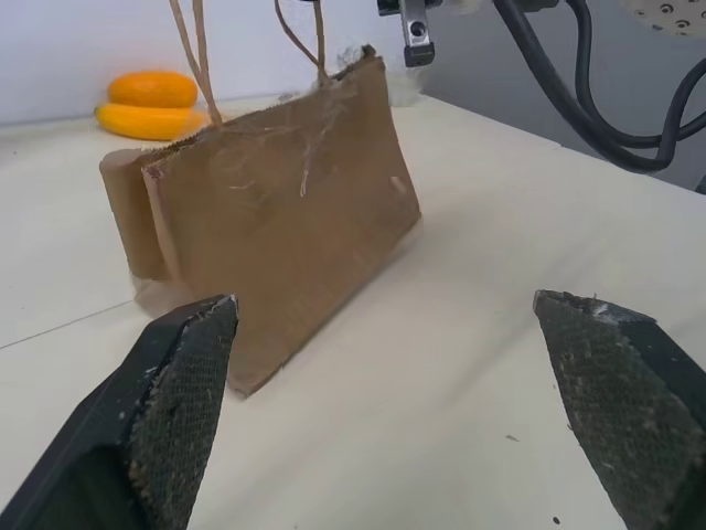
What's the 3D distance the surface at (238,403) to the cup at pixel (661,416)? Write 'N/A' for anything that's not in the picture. N/A
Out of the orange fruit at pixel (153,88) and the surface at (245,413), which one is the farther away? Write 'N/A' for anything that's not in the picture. the orange fruit at pixel (153,88)
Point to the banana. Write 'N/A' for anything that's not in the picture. (149,118)
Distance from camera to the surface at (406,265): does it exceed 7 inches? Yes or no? yes
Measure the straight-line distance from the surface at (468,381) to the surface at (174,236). about 7.2 inches
